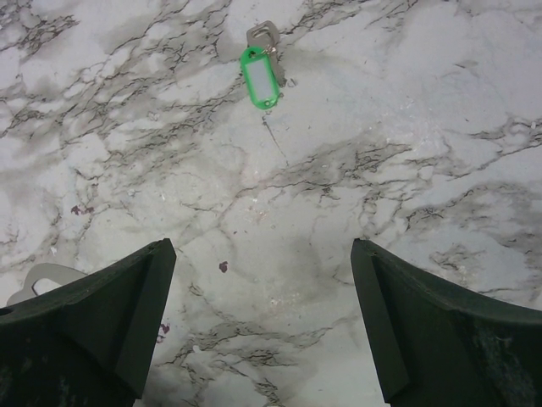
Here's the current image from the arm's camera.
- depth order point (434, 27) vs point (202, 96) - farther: point (202, 96)
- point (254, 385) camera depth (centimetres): 27.1
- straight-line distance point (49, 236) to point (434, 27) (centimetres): 37.1
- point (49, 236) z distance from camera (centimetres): 31.2
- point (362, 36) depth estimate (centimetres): 24.4
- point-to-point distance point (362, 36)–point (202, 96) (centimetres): 13.2
